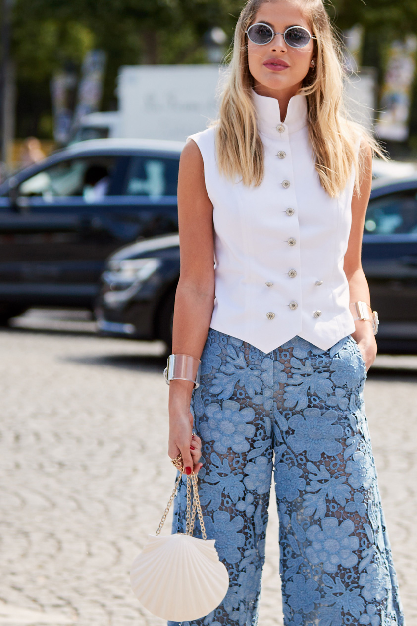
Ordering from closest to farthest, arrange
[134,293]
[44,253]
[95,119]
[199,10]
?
[134,293] → [44,253] → [95,119] → [199,10]

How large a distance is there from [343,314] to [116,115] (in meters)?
29.2

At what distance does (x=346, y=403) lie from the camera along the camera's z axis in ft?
11.4

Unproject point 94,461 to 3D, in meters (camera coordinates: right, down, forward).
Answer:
(-0.57, 0.74, 8.18)

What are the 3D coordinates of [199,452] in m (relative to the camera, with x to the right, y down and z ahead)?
(-0.02, 0.30, 3.46)

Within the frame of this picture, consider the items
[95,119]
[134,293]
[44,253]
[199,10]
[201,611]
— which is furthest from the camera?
[199,10]

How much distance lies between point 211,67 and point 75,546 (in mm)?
23302

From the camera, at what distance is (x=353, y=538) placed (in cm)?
347

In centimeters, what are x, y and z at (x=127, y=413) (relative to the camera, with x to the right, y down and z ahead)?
(-49, 60, 983)

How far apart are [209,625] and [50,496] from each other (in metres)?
3.89

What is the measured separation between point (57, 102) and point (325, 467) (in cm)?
5930

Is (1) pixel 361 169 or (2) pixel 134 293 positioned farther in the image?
(2) pixel 134 293

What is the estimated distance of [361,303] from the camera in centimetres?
366

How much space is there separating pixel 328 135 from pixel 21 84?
73.1 meters

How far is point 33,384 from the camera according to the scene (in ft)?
36.4

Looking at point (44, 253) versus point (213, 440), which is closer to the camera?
point (213, 440)

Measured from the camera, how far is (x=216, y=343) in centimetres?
348

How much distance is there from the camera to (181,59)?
4377 centimetres

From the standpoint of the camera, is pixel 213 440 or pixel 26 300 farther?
pixel 26 300

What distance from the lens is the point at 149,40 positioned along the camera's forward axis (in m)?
37.8

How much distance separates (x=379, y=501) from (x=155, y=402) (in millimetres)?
6895

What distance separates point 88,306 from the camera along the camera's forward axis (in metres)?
14.7

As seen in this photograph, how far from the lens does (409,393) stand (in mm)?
11185
